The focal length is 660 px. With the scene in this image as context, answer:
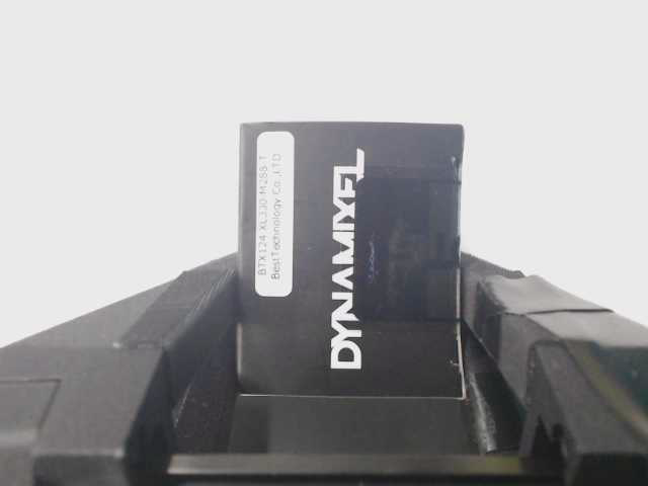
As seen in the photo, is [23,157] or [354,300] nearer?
[354,300]

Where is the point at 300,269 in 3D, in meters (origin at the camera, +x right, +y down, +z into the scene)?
(-0.004, 0.004, 0.137)

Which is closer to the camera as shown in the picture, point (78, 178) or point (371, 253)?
point (371, 253)

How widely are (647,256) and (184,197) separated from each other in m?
0.149

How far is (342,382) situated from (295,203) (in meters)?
0.039

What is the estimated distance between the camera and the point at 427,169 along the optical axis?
5.37 inches

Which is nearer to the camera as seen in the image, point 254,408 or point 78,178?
point 254,408

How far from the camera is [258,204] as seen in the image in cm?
13.8

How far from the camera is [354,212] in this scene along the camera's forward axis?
0.137 meters

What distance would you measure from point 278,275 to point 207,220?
83mm

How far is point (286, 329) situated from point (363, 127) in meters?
0.045

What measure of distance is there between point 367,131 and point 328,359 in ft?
0.158

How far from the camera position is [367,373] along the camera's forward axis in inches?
5.36

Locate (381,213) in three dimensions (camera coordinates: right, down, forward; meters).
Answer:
(0.013, -0.008, 0.137)

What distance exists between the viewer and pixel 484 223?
0.689ft

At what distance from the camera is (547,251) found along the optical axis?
20.8 centimetres

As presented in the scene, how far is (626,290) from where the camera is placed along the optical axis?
0.667ft

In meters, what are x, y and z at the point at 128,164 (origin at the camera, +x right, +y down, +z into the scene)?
(-0.064, -0.029, 0.220)

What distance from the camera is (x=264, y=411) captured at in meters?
0.137

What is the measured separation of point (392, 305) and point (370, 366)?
13 mm

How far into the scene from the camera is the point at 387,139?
13.7cm
